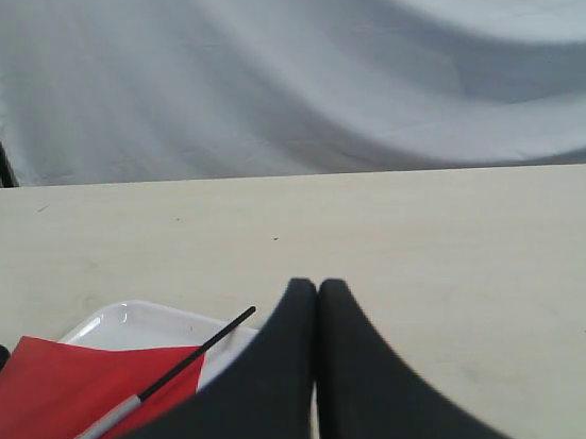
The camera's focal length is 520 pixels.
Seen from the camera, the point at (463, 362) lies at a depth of 394 mm.
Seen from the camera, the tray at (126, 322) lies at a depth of 458 mm.
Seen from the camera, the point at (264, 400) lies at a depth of 71 mm.
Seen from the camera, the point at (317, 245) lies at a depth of 545 mm.
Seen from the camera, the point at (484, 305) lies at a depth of 447 mm.
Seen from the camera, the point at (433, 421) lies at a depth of 66 mm.
